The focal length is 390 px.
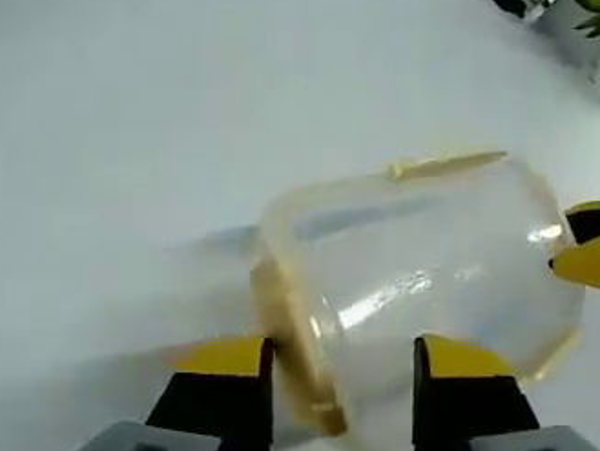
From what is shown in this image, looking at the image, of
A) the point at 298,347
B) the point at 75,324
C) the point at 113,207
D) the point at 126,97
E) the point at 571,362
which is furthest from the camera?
the point at 571,362

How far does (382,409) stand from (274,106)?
18.9 centimetres

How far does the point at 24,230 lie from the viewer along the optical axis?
0.156 metres

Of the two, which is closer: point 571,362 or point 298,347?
point 298,347

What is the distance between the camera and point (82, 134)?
7.22 inches

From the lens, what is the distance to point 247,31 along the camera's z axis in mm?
250

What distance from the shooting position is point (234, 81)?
0.759ft

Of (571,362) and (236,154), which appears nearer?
(236,154)

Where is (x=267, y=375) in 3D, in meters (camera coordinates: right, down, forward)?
(-0.009, 0.039, 0.096)

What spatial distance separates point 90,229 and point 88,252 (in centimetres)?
1.2

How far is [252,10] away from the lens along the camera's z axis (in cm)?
26.0

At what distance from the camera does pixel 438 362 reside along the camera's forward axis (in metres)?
0.099

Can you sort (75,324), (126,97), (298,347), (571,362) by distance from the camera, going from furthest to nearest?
(571,362), (126,97), (75,324), (298,347)

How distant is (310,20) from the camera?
10.99 inches

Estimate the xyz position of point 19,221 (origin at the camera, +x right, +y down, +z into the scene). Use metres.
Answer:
(-0.141, 0.005, 0.157)

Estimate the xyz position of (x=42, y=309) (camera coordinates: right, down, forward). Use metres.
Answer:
(-0.121, 0.044, 0.150)

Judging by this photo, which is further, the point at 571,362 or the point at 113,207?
the point at 571,362

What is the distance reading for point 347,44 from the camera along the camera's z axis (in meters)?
0.284

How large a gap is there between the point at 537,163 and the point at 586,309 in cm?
15.7

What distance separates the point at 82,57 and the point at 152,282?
0.143m

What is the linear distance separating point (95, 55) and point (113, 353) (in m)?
0.171

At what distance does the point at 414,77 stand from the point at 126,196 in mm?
247

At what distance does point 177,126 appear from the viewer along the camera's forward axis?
0.207 metres
